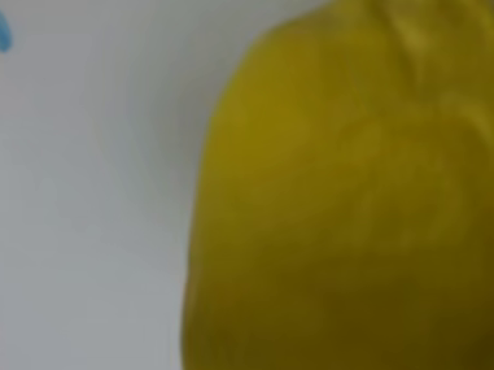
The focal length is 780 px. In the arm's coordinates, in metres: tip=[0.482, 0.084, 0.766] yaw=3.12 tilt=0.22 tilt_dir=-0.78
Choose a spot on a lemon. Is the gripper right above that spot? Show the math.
Lemon: at (388, 213)
Spot straight below the gripper: (283, 302)
Gap right in the picture ≈ 0.016 m
Gap up in the picture ≈ 0.019 m
Picture right, in the arm's axes = (cos(yaw), sin(yaw)) = (cos(3.12), sin(3.12)) = (-1.000, 0.022)
Picture up, in the arm's axes = (-sin(yaw), cos(yaw)) = (-0.022, -1.000)
Move = gap right × picture right + gap up × picture up = 0.016 × (-1.000, 0.022) + 0.019 × (-0.022, -1.000) = (-0.016, -0.019) m
New position = tip + move = (0.482, 0.084) + (-0.016, -0.019) = (0.466, 0.065) m
Distance to move = √((-0.016)² + (-0.019)²) = 0.025 m
Lined up (within 0.02 m)? 0.025 ≥ 0.02, so no
